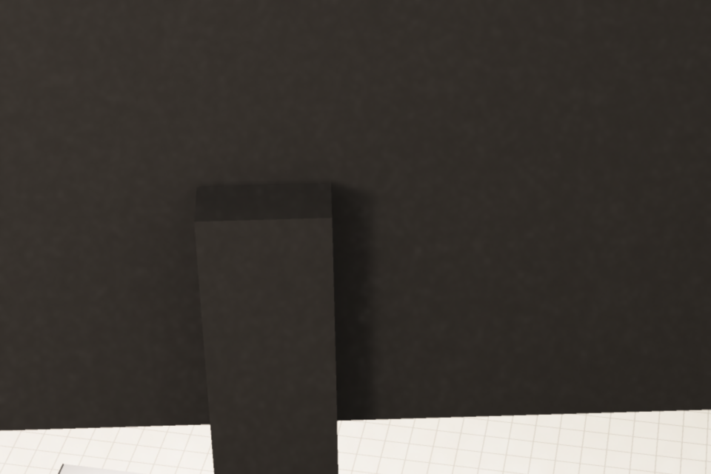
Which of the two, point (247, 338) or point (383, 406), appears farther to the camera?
point (383, 406)

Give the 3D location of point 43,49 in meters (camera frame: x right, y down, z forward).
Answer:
(-0.121, -0.073, 0.709)

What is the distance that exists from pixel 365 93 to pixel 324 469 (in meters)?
0.180

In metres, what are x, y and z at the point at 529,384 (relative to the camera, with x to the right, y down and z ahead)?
(0.078, 0.066, 0.815)

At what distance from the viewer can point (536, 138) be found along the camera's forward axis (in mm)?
740

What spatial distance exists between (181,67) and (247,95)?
2.9cm

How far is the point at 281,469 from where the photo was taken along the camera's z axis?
804 mm

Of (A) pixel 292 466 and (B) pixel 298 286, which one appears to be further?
(A) pixel 292 466

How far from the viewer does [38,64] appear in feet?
2.338

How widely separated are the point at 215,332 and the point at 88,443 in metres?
1.498

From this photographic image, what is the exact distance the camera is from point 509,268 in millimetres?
777

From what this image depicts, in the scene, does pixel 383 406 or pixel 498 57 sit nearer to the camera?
pixel 498 57

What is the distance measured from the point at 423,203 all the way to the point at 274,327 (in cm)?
8.1

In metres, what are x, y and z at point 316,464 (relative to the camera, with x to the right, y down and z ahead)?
(-0.017, 0.100, 0.803)

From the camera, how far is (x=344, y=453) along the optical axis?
219.7cm

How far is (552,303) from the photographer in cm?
78.9

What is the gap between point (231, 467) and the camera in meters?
0.803

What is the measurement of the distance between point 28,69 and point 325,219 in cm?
13.1

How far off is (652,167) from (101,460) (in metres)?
1.535

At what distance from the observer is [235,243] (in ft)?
2.404

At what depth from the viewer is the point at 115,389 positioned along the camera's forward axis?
80.9cm
